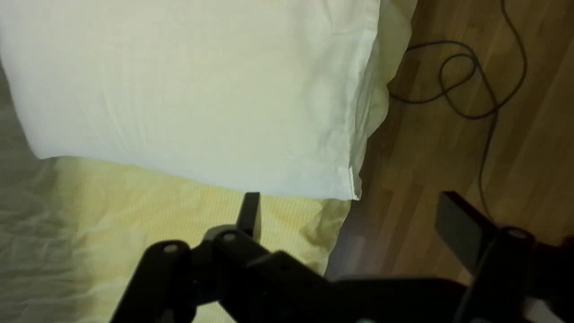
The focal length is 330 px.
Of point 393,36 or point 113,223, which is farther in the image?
point 113,223

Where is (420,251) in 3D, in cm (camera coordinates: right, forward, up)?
(65.9, 165.3, -44.0)

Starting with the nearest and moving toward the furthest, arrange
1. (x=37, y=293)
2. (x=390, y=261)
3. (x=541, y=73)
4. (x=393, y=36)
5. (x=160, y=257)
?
(x=160, y=257) < (x=393, y=36) < (x=37, y=293) < (x=541, y=73) < (x=390, y=261)

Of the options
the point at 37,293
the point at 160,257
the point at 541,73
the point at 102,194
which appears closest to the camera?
the point at 160,257

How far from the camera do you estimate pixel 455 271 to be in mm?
1649

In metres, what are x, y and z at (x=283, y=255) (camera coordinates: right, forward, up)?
(-0.002, 0.097, -0.027)

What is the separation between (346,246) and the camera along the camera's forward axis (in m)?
1.745

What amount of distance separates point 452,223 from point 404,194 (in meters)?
1.496

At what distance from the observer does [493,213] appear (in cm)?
149.9

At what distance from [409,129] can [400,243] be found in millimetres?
591

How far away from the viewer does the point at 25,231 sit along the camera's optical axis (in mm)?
932

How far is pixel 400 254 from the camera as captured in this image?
5.533ft

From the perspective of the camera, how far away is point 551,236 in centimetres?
148.9

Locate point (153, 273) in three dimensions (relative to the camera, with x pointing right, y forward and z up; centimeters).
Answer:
(-4.0, 9.6, -3.2)

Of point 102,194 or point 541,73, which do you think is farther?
point 541,73

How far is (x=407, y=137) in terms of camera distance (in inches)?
57.68

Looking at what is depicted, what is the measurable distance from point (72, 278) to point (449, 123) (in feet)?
4.871

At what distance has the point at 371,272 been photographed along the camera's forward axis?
5.819 ft

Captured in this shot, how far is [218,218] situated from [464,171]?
1183mm

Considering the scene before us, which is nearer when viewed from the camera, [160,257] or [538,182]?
[160,257]

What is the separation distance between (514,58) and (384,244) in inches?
39.07

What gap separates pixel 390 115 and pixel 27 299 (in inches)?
59.06

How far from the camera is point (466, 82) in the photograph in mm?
1338
